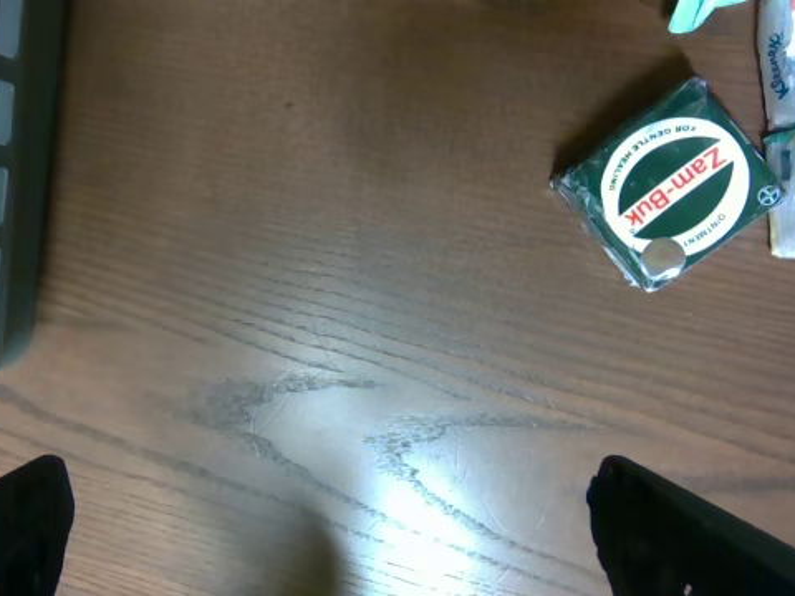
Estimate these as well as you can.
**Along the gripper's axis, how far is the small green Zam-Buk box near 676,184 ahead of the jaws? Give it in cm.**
14.3 centimeters.

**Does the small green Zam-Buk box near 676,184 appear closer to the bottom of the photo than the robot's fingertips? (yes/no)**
No.

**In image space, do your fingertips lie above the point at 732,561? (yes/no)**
Yes.

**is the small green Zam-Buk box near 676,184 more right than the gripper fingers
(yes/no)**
Yes.

